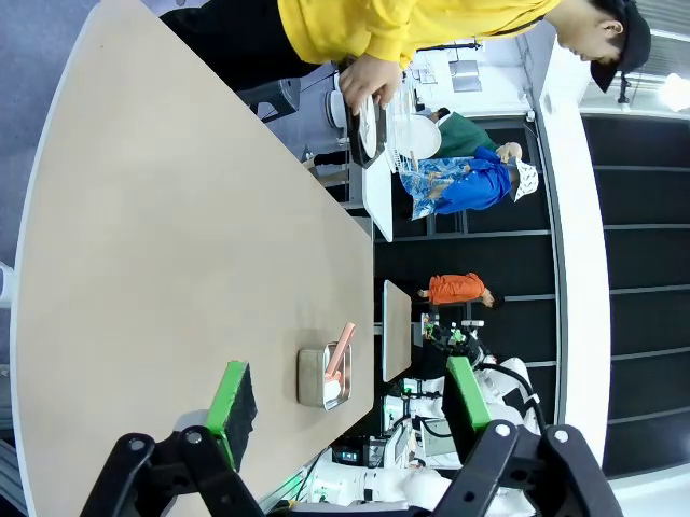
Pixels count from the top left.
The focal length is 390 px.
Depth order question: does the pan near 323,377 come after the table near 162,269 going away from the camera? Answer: Yes.
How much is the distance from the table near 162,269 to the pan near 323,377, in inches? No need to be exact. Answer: About 15 in.
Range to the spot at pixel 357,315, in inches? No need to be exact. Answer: About 45 in.
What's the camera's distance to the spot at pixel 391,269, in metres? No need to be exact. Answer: About 3.79 m.
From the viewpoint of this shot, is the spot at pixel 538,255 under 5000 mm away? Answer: Yes.
